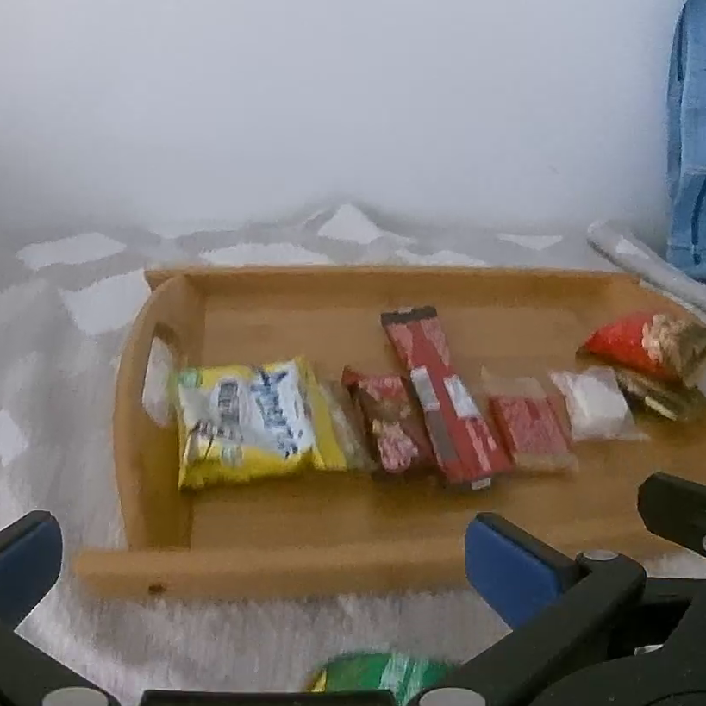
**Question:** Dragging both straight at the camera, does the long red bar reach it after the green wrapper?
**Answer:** yes

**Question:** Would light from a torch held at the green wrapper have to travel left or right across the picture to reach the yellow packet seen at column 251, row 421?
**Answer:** left

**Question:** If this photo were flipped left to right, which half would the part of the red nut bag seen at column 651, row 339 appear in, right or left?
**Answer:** left

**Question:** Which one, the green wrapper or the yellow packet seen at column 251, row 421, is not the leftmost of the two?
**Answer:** the green wrapper

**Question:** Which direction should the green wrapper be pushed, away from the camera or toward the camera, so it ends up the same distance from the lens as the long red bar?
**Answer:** away from the camera

